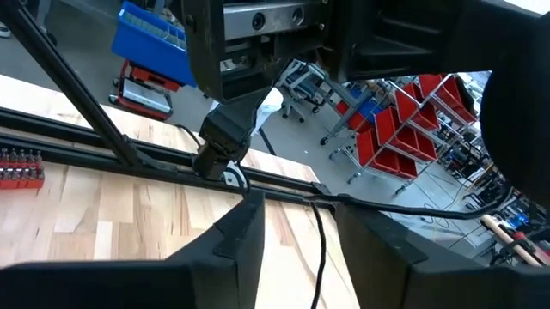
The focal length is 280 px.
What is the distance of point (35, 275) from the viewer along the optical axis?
34mm

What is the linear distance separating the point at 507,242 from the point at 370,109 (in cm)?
188.2

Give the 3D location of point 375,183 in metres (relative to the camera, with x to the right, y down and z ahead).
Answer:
(1.303, 0.359, 3.630)

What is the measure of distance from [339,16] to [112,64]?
2447 mm

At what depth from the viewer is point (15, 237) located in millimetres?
297

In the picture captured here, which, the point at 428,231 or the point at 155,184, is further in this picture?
the point at 428,231

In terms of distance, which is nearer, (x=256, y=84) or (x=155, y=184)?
(x=256, y=84)

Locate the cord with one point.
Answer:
(322, 249)

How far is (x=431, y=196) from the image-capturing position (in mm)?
4636

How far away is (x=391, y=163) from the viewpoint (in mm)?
3312

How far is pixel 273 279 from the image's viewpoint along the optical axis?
45.6cm

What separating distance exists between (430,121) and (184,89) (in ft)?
8.428

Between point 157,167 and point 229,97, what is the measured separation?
40.9cm

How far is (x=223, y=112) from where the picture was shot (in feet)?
1.522

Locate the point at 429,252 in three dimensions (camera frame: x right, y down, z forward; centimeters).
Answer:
(3.5, 2.2, 6.2)

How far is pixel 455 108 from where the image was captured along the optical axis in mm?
2968

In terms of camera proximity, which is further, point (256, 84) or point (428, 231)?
point (428, 231)

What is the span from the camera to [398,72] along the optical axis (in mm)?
122
